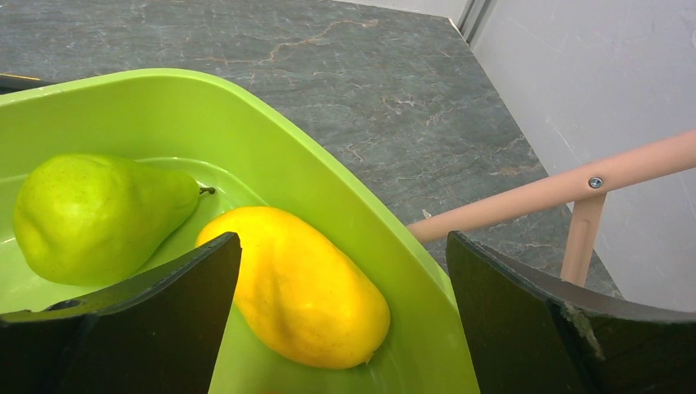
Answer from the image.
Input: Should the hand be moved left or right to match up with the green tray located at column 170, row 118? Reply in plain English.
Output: That's left.
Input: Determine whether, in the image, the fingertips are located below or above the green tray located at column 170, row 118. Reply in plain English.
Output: The fingertips appear below the green tray located at column 170, row 118 in the image.
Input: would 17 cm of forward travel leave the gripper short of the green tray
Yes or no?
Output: no
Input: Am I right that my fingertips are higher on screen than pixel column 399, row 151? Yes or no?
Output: No.
